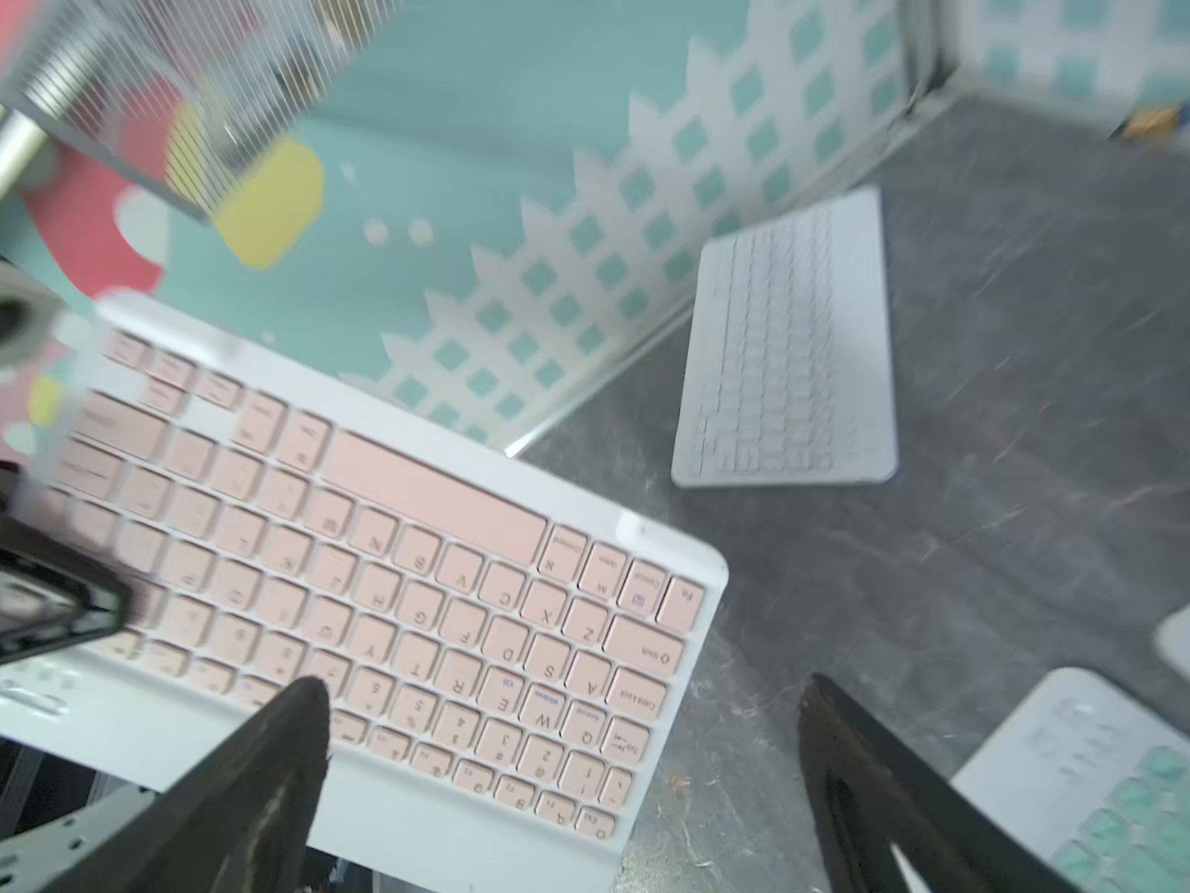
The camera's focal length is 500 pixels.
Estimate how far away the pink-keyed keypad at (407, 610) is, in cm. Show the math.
True size ≈ 26.1 cm
Edges: (52, 470), (670, 715)
Size in pixels = √((670 - 52)² + (715 - 470)²) = 665 px
Depth = focal length · true size / size in pixels = 500 · 26.1 / 665 = 19.6 cm
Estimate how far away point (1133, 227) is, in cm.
32.0
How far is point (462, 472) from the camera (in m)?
0.199
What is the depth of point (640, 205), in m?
0.467
